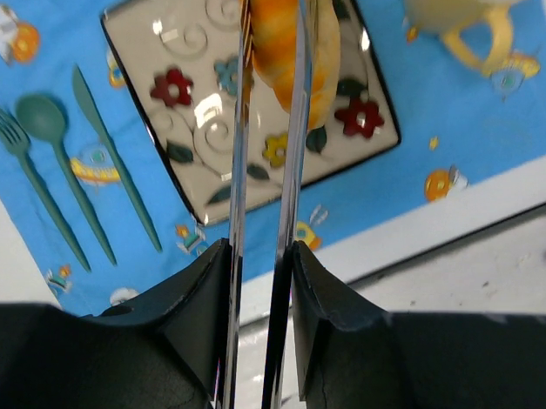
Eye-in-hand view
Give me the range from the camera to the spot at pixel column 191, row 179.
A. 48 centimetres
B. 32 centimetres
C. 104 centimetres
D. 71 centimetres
B.
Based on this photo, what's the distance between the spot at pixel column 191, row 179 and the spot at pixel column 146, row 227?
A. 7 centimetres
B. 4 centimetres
A.
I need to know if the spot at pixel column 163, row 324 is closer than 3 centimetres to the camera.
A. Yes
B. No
B.
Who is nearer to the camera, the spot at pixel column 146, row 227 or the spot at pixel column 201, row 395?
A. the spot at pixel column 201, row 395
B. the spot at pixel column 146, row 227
A.
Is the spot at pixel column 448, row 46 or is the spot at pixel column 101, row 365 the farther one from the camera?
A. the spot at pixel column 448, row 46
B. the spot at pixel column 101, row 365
A.
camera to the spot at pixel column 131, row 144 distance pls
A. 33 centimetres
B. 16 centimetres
A.
